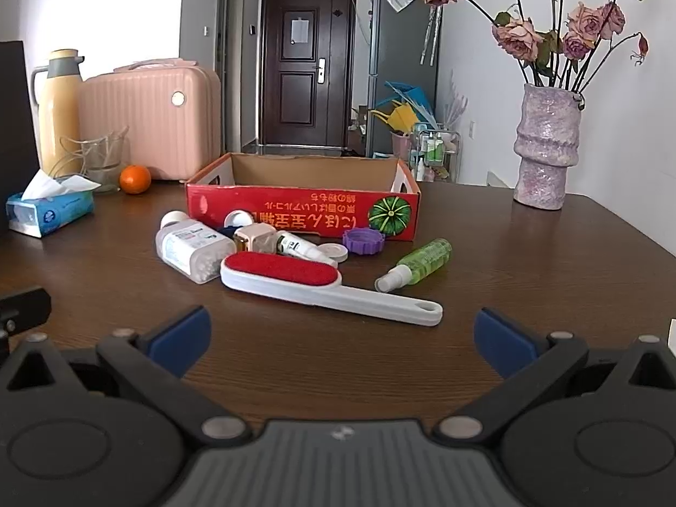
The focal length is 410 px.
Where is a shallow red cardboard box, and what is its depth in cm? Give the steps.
Pixel: (313, 195)
Edge pixels: (186, 190), (419, 200)
Size in the image = √((419 - 186)² + (200 - 190)²) = 233 px
Actual size ≈ 32.9 cm
Distance from the camera = focal length · actual size / size in the image = 410 · 32.9 / 233 = 57.9 cm
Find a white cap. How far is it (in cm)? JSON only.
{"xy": [398, 276], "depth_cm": 43.0}
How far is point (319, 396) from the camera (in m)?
0.29
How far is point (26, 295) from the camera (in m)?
0.14
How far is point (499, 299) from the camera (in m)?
0.43
